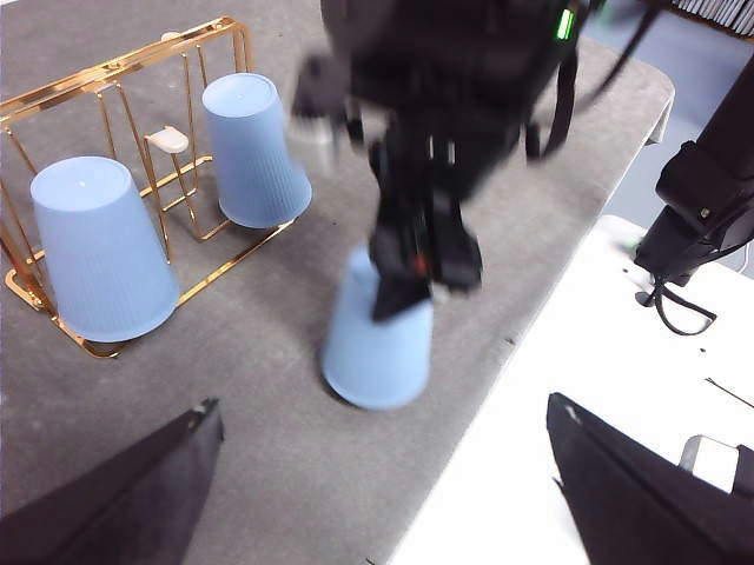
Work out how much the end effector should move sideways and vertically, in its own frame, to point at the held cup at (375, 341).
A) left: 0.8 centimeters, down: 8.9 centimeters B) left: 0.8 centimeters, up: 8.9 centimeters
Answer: A) left: 0.8 centimeters, down: 8.9 centimeters
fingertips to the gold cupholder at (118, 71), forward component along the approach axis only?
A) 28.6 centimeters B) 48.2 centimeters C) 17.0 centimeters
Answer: A) 28.6 centimeters
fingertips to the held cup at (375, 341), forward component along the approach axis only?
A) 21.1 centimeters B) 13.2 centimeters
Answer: A) 21.1 centimeters
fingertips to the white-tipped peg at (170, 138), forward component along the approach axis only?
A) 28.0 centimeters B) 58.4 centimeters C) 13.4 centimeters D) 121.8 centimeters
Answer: A) 28.0 centimeters
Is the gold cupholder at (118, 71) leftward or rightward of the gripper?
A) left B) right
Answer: A) left
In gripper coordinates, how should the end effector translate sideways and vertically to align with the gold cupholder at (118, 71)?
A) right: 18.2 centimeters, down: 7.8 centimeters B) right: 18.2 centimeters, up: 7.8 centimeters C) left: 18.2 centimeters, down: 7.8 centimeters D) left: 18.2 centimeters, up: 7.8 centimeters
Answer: D) left: 18.2 centimeters, up: 7.8 centimeters
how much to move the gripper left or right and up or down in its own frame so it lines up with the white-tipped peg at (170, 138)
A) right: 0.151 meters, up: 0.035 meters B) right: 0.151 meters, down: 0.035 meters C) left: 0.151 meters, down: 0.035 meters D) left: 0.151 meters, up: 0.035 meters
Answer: D) left: 0.151 meters, up: 0.035 meters
